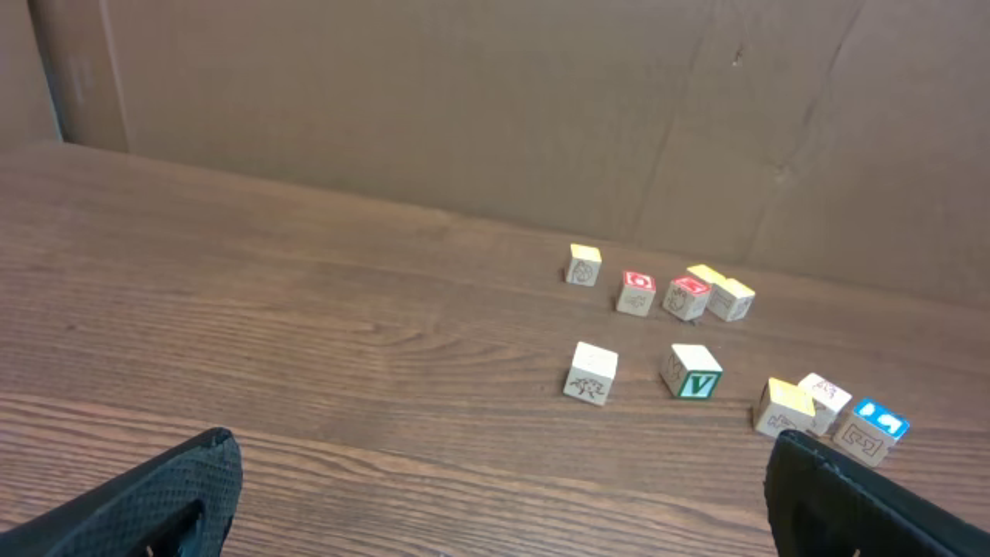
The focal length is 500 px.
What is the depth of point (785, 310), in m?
0.537
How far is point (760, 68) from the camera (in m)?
0.520
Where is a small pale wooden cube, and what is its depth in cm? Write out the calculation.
Pixel: (596, 361)
Edge pixels: (583, 399), (599, 349)
Span in pixels = √((599 − 583)² + (399 − 349)²) = 52 px
True span ≈ 3.7 cm
Depth = focal length × true span / span in pixels = 500 × 3.7 / 52 = 35.6 cm
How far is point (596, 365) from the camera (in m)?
0.350
